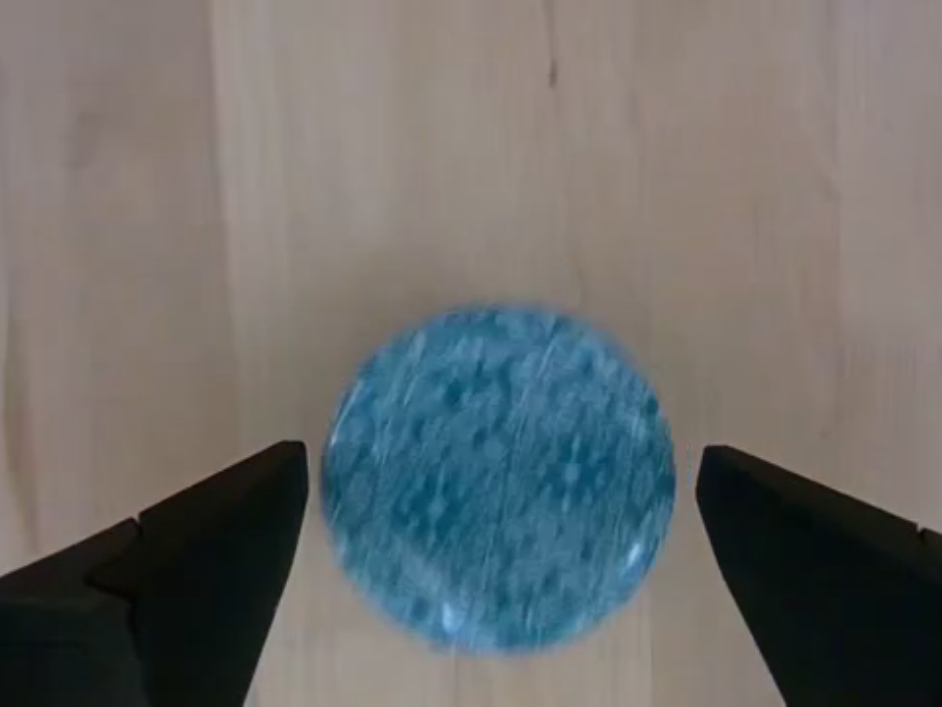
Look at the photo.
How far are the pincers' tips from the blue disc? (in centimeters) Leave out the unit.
0.2
